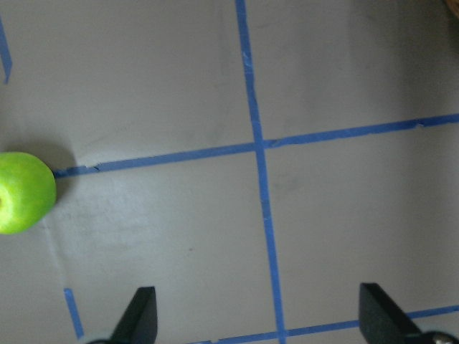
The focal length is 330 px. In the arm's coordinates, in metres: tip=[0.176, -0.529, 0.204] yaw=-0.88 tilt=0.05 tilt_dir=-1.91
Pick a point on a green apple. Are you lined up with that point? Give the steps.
Green apple: at (27, 183)
Going straight down, the gripper lands at: (237, 194)
Error right in the image ≈ -0.202 m
Error up in the image ≈ 0.028 m
Image right, in the arm's axes = (cos(yaw), sin(yaw)) = (cos(-0.88), sin(-0.88)) = (0.637, -0.771)
Image up, in the arm's axes = (-sin(yaw), cos(yaw)) = (0.771, 0.637)
Move = error right × image right + error up × image up = -0.202 × (0.637, -0.771) + 0.028 × (0.771, 0.637) = (-0.107, 0.174) m
Goal = tip + move = (0.176, -0.529) + (-0.107, 0.174) = (0.069, -0.355) m
Distance to move = √((-0.107)² + 0.174²) = 0.204 m
Lined up (within 0.02 m)? 0.204 ≥ 0.02, so no
